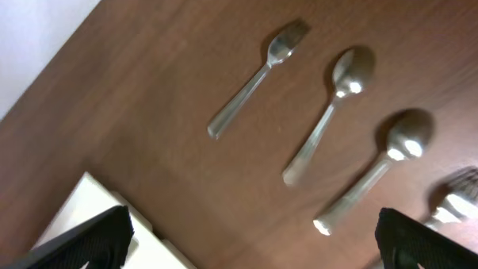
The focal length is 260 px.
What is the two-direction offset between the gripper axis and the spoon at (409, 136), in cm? right by 18.2 / down by 6.4
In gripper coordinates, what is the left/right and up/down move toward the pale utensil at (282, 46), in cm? right by 3.7 / up by 2.7
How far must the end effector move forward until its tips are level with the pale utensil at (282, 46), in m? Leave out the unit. 0.264
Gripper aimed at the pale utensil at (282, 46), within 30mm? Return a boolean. false
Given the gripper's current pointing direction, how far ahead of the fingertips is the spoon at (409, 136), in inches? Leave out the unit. 7.6
